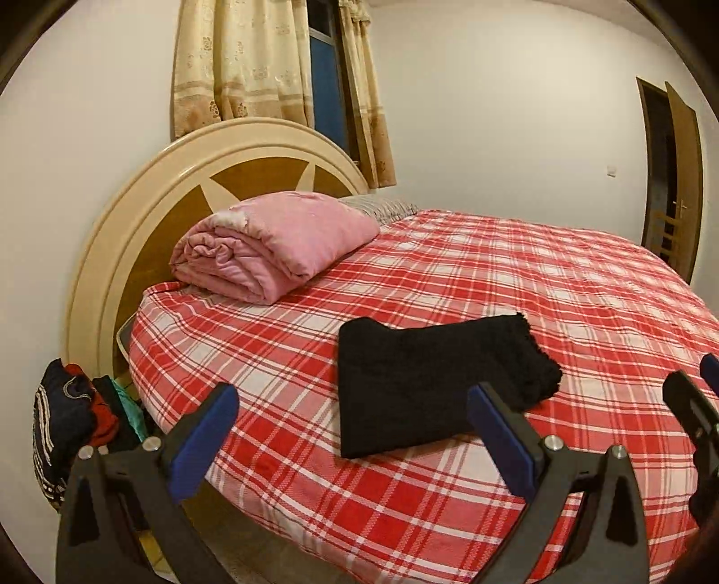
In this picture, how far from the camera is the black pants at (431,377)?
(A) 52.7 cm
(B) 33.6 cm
B
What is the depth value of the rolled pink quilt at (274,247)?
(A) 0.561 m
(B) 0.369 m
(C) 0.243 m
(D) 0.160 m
A
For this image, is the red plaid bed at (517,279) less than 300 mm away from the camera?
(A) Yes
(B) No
B
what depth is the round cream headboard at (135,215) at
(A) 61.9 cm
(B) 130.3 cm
A
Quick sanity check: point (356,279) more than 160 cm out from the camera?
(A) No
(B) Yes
A
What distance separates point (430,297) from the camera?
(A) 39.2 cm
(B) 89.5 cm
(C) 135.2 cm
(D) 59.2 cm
D
